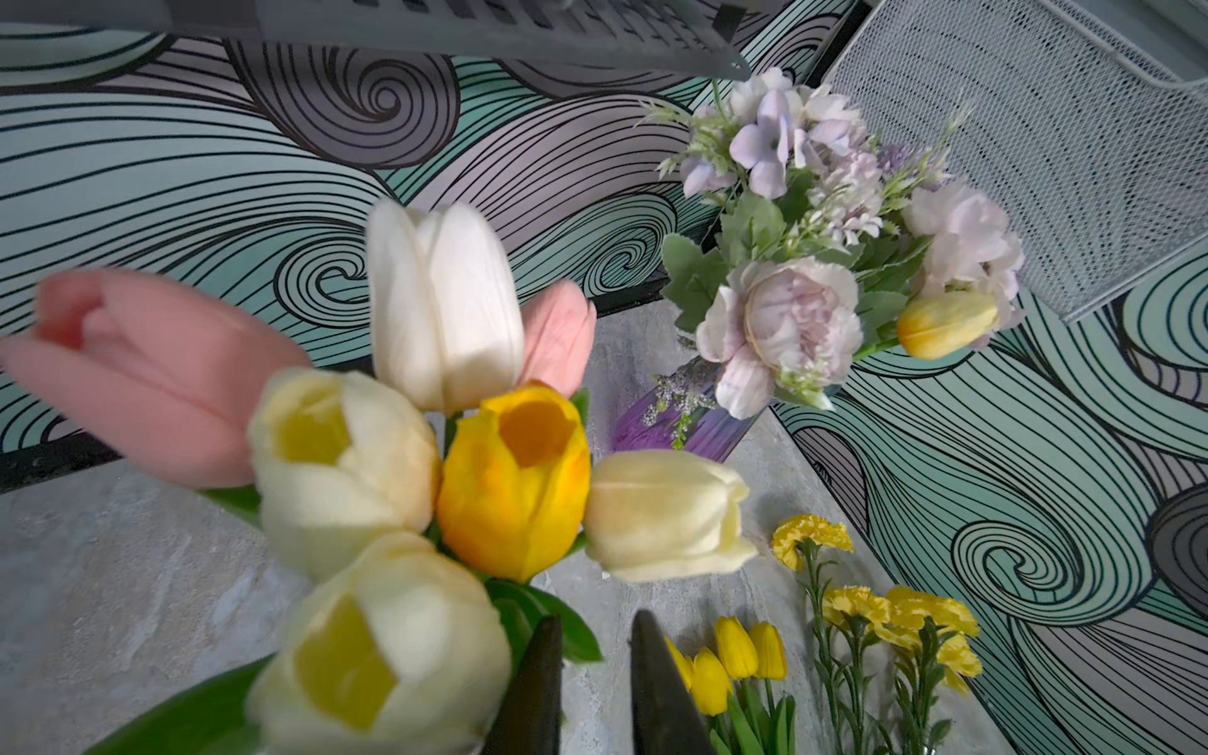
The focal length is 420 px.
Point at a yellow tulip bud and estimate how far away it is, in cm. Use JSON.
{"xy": [947, 323], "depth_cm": 23.2}
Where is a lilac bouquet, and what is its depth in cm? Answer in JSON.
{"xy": [794, 319], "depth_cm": 16.7}
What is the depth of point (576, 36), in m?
0.147
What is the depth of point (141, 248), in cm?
26.6
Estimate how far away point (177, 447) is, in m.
0.074
